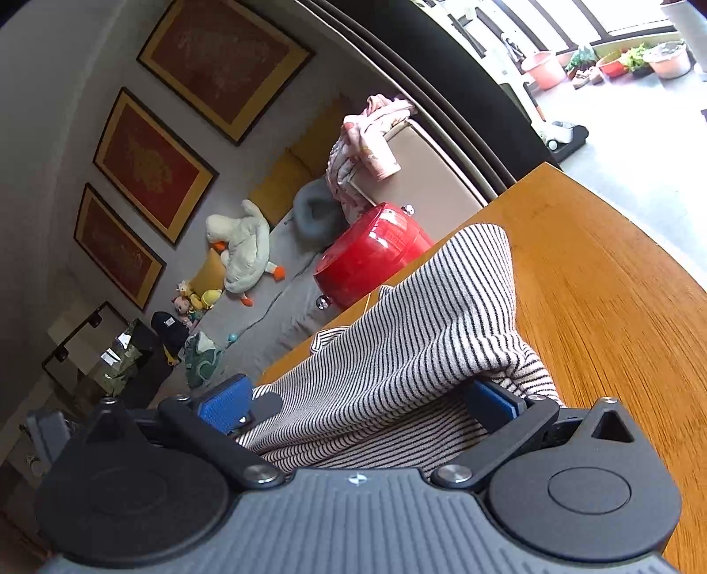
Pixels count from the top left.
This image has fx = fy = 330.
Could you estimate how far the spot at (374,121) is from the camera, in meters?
Roughly 0.81 m.
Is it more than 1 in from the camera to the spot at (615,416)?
Yes
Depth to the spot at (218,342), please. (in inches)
I'd estimate 85 in.
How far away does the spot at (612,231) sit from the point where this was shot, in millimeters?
157 mm from the camera.
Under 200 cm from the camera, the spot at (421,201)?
Yes
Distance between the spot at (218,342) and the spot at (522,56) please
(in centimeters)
Somewhere around 428 cm.
